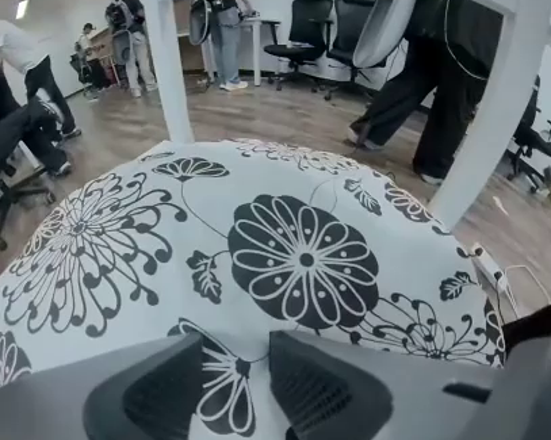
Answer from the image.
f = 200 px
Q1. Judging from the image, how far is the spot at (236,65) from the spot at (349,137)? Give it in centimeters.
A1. 153.1 cm

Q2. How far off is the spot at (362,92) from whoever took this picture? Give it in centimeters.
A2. 204.3 cm

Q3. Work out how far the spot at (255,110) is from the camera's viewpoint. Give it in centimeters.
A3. 153.2 cm

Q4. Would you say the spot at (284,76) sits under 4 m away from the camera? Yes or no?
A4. yes

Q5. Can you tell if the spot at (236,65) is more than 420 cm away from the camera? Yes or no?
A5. no

